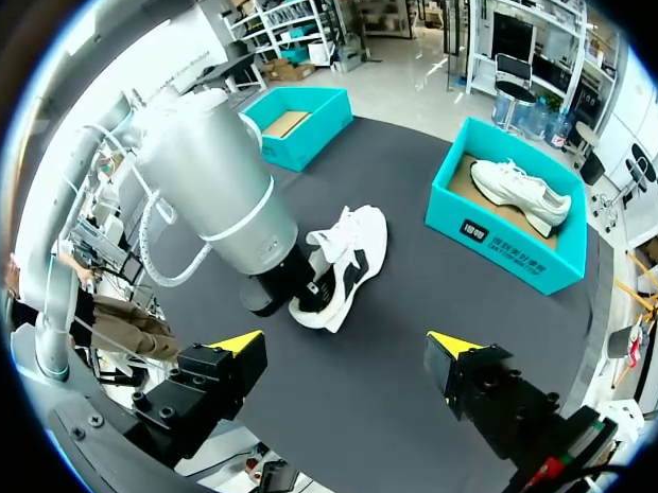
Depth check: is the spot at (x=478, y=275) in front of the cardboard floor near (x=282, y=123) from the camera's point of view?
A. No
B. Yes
B
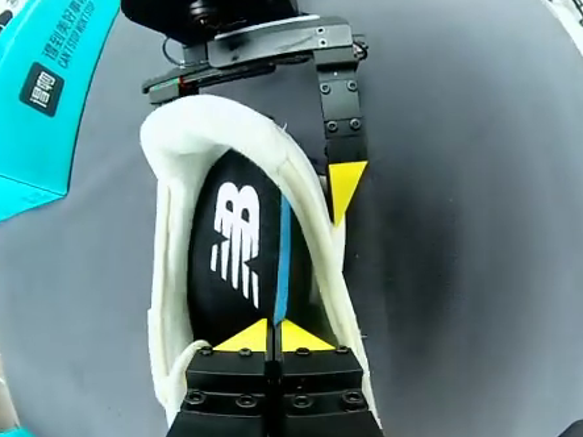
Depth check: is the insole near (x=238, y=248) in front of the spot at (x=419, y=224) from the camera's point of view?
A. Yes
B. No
A
